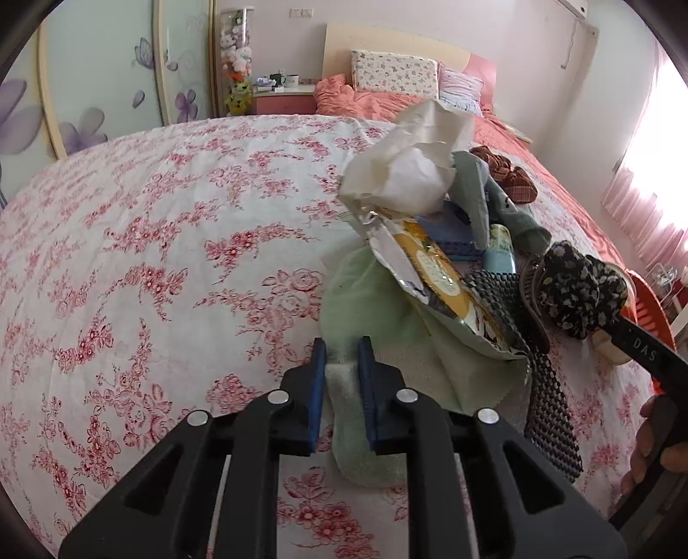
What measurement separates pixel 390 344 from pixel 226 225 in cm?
14.2

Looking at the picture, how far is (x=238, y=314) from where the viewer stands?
0.454 ft

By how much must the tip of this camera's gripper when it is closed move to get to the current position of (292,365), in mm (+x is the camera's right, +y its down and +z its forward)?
(-25, 7, -6)

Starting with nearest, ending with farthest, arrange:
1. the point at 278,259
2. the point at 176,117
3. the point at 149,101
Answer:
the point at 278,259 < the point at 149,101 < the point at 176,117

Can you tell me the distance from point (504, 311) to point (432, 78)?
2.180 metres

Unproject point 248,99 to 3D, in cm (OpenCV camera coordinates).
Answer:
(-73.0, -141.1, 161.8)

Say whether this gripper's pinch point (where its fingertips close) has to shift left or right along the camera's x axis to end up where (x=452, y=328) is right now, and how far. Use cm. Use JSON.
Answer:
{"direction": "right", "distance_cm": 5.1}

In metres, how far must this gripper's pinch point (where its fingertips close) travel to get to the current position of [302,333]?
0.023

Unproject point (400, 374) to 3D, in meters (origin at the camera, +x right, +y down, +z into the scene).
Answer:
(0.021, 0.035, 0.093)

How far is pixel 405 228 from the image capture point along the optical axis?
136 mm

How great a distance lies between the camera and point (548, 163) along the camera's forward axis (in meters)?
2.173

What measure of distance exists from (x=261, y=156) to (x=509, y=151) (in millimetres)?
1642

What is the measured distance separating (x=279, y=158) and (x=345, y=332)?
205mm

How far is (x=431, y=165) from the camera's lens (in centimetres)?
12.8

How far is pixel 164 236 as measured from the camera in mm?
168

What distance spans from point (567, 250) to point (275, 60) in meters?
2.304

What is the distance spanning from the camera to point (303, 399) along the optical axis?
79 mm

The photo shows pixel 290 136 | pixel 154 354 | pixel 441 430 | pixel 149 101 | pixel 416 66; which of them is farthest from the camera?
pixel 416 66

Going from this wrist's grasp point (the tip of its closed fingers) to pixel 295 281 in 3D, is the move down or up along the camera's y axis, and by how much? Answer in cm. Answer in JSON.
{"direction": "up", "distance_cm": 3.4}

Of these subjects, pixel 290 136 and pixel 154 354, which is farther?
pixel 290 136

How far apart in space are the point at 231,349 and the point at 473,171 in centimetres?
17.2

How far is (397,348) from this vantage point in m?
0.131

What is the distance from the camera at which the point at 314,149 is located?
27.1cm

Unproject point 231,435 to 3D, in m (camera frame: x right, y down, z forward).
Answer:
(-0.033, 0.046, 0.065)

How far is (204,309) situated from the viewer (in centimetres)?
13.7

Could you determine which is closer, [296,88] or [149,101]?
[149,101]

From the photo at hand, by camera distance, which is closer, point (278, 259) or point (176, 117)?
point (278, 259)
